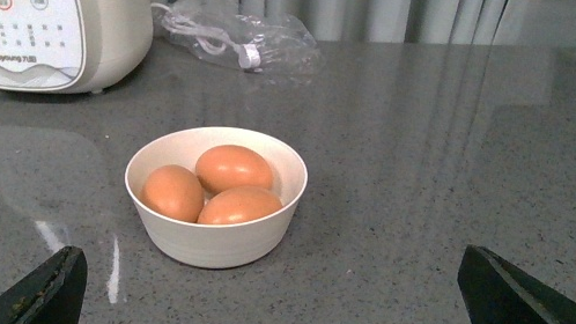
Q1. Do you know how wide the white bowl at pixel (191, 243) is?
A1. 10.8 cm

